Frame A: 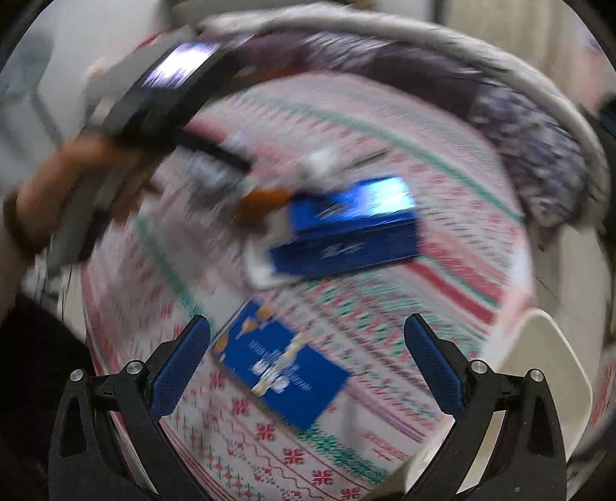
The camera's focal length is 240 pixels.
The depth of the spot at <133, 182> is 14.0 centimeters.
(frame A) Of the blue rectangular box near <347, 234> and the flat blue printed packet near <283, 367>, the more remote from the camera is the blue rectangular box.
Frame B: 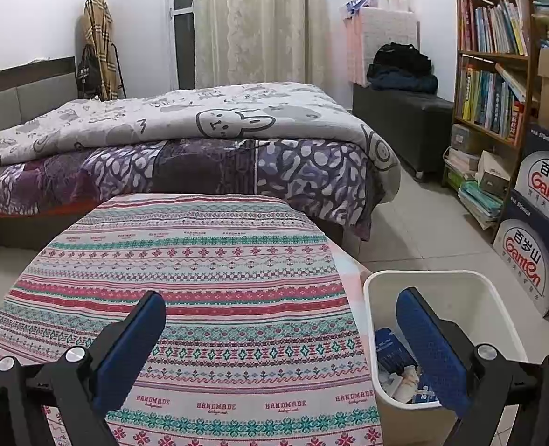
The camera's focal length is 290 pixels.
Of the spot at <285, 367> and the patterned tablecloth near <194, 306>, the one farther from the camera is the patterned tablecloth near <194, 306>.
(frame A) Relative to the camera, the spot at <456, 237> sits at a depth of 20.8 centimeters.
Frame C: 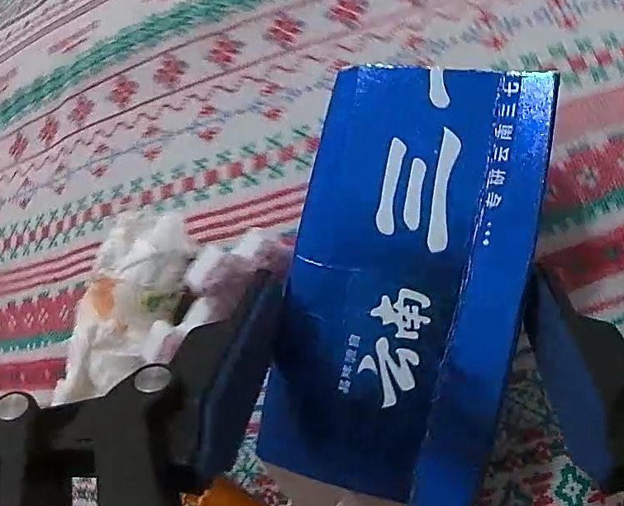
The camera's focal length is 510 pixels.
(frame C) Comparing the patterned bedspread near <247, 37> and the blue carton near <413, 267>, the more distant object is the patterned bedspread.
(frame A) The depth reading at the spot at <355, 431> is 13.6 centimeters.
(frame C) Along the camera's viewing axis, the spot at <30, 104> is 24.8 centimeters out.
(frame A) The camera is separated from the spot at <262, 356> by 15.9 centimeters.
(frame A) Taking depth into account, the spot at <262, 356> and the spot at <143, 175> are 16.4 centimeters apart.
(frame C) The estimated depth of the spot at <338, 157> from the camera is 11.7 centimeters.
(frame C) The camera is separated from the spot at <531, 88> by 10.1 centimeters.
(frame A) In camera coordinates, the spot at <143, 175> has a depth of 14.6 centimeters.
